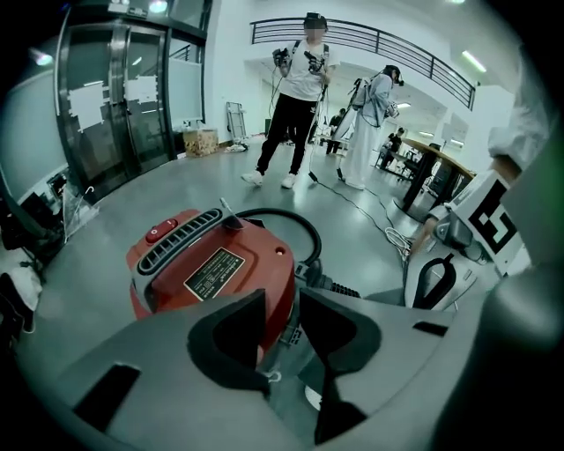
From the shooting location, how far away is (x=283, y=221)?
87.7 centimetres

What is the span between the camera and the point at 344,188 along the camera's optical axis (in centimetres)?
144.4

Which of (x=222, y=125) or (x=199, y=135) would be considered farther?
(x=222, y=125)

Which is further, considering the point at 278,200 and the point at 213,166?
the point at 213,166

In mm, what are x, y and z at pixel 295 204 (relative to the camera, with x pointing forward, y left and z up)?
(1064, -106, 151)

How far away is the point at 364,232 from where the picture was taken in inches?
34.49

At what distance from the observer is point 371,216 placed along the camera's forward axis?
1051 mm

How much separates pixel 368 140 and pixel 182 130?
10.291 feet

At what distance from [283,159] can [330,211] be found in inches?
63.11

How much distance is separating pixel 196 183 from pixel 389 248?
1.819 meters

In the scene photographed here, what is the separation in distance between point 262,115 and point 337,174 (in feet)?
13.539

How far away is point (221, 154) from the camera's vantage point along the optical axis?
224.2cm

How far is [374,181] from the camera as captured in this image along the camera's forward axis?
192.1 centimetres

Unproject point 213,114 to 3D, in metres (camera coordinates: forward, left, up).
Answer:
(2.143, 1.443, 2.283)

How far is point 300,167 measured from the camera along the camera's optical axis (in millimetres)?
1923

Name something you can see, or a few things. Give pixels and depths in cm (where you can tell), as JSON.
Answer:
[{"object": "black hose", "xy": [307, 225], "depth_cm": 83.3}, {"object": "red vacuum cleaner", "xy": [211, 265]}]

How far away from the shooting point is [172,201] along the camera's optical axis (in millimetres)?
962

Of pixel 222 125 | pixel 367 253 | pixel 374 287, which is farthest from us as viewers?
pixel 222 125
